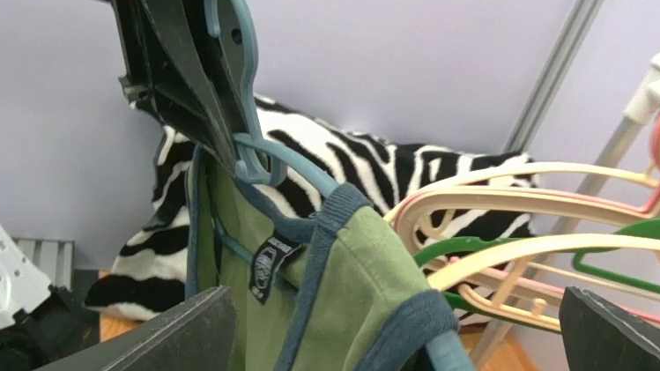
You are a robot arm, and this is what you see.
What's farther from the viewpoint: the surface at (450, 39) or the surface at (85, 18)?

The surface at (450, 39).

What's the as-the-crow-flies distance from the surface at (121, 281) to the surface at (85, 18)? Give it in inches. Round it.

14 inches.

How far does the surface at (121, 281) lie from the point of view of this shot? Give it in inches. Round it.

32 inches.

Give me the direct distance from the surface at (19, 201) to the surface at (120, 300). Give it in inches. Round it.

9 inches.

